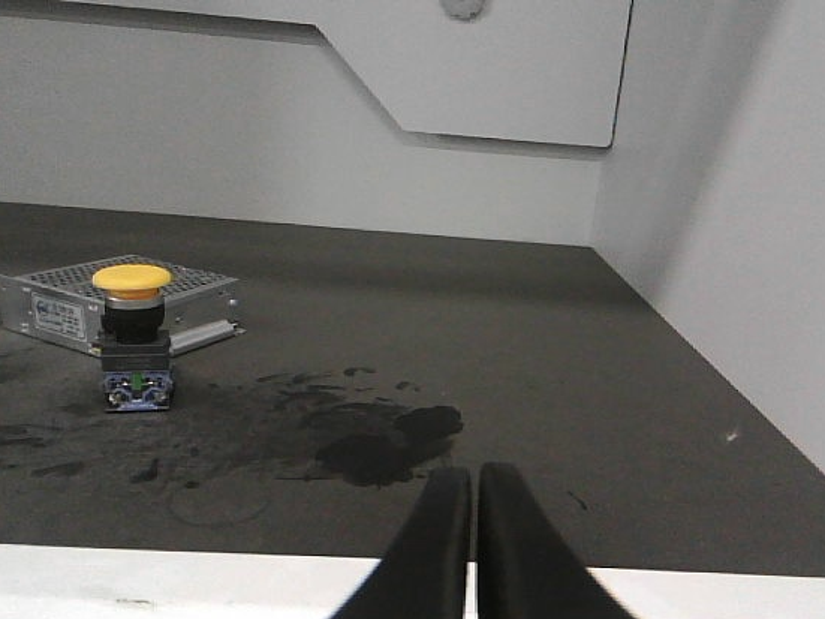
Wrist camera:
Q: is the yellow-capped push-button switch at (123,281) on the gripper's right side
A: no
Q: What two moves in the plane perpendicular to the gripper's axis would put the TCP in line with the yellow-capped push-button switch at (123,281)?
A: Aligning the claw with the yellow-capped push-button switch at (123,281) in the end effector's frame takes 18.0 cm left and 4.3 cm down.
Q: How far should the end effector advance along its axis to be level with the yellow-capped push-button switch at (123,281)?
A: Along where the gripper points, the separation between its tips and the yellow-capped push-button switch at (123,281) is 27.4 cm.
